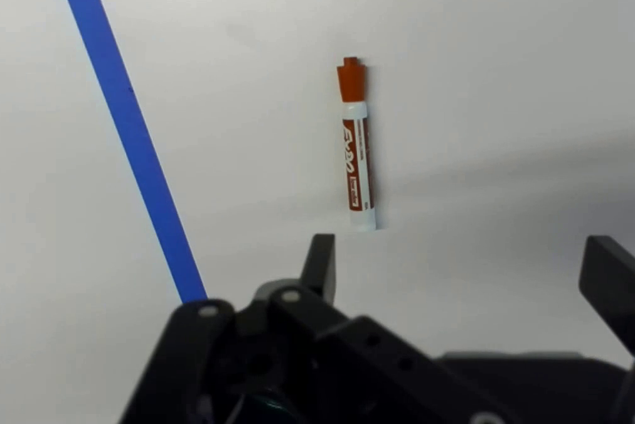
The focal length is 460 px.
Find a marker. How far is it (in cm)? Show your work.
Pixel: (351, 71)
Edges: (350, 57), (362, 230)
Apparent size = sqrt((362 - 350)^2 + (230 - 57)^2) = 173 px
Physical size: about 12.2 cm
Depth = focal length * physical size / apparent size = 460 * 12.2 / 173 = 32.4 cm
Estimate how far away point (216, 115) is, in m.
0.327
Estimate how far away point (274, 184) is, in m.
0.341
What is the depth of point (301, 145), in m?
0.328
